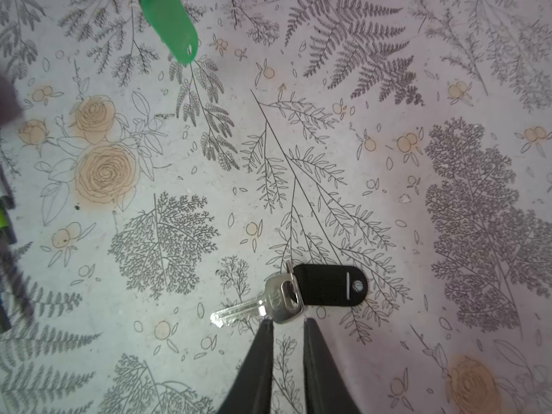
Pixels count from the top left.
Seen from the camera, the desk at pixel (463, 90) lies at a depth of 165 mm.
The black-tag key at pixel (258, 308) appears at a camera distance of 138 mm.
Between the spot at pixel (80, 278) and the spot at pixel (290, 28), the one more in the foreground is the spot at pixel (80, 278).
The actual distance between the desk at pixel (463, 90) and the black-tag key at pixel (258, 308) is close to 206 mm.
